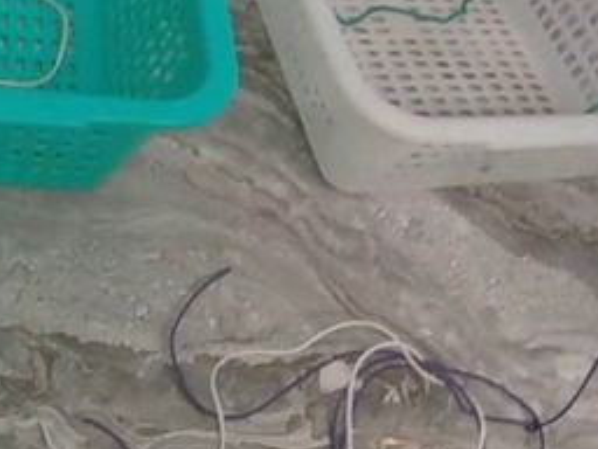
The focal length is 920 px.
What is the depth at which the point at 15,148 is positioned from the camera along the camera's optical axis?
1.231ft

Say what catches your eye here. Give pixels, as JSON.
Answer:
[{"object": "green cable", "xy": [468, 3]}]

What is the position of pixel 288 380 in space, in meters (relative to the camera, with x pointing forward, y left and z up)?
(0.425, 0.006, -0.070)

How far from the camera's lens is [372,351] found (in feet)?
1.470

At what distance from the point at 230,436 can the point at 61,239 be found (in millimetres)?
118

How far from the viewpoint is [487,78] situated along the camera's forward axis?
0.580 m

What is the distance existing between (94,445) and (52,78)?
19.3cm

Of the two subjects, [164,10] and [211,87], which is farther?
[164,10]

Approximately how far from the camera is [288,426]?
0.412m

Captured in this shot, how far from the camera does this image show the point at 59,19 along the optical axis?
1.601 ft

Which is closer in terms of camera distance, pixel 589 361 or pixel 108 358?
pixel 108 358

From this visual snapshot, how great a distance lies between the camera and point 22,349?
388 millimetres

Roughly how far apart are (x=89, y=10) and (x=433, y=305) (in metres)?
0.244

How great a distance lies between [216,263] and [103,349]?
0.073 m

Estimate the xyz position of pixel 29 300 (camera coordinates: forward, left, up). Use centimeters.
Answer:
(40.0, 11.9, -3.3)

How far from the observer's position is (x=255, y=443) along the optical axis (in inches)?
15.85

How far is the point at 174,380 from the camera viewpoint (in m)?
0.405

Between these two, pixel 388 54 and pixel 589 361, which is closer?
pixel 589 361
